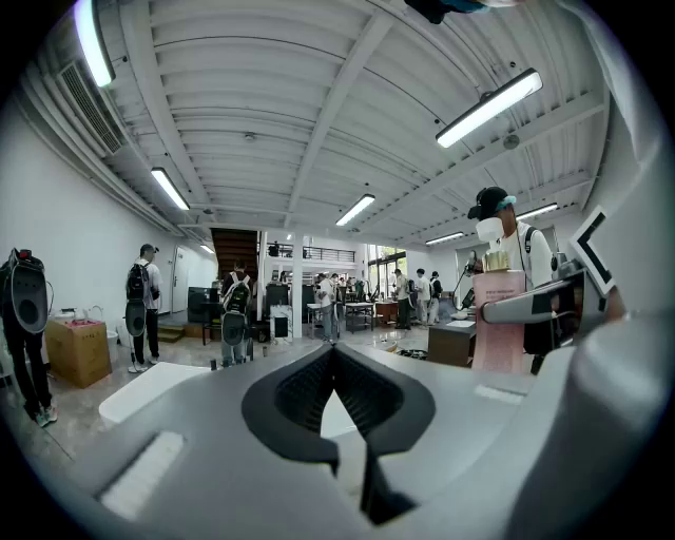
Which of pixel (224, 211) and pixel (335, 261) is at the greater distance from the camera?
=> pixel (335, 261)
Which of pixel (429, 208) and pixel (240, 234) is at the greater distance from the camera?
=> pixel (240, 234)
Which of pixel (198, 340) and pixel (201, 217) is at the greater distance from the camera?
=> pixel (201, 217)
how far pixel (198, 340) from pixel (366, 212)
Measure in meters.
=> 4.67
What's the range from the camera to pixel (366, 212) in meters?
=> 3.43
